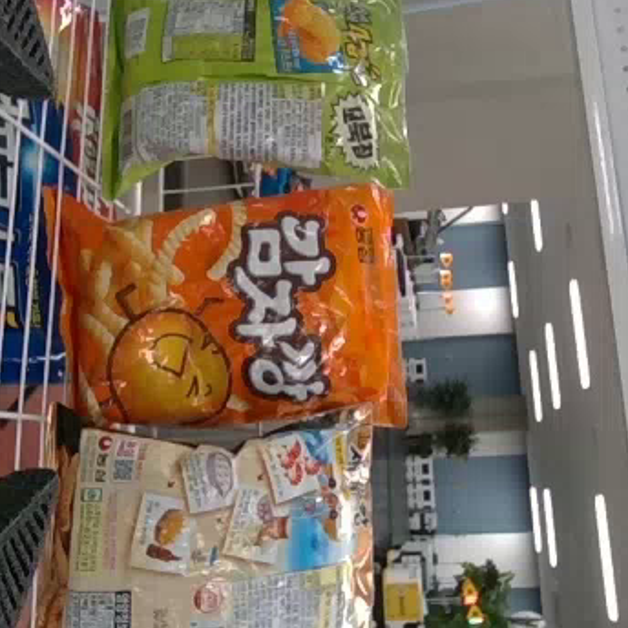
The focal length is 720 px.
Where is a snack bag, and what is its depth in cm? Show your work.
Pixel: (236, 313)
Opposite edges: (63, 318), (395, 305)
Span in the image = √((395 - 63)² + (318 - 305)²) = 332 px
Actual span ≈ 21.1 cm
Distance = focal length × actual span / span in the image = 720 × 21.1 / 332 = 45.8 cm
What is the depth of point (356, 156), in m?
0.494
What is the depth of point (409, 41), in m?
1.740
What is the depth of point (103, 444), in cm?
40.2
